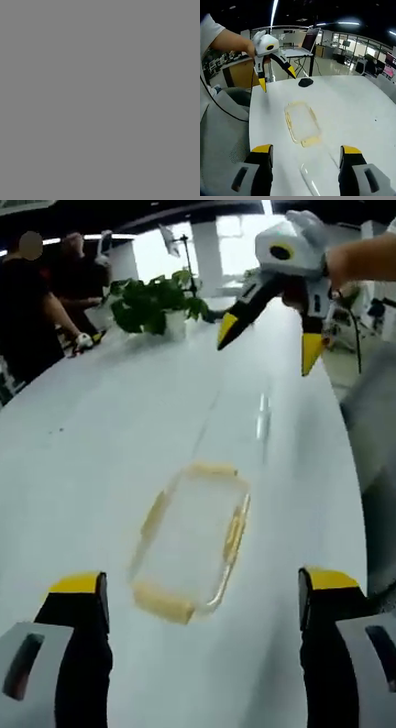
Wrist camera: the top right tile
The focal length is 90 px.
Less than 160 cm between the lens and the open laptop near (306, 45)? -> yes
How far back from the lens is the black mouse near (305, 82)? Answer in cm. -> Its depth is about 52.6 cm.
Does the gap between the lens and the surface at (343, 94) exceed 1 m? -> no
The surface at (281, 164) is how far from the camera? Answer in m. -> I'd say 0.196 m.
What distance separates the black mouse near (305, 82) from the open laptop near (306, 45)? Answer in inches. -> Around 17.2 in, point to point.
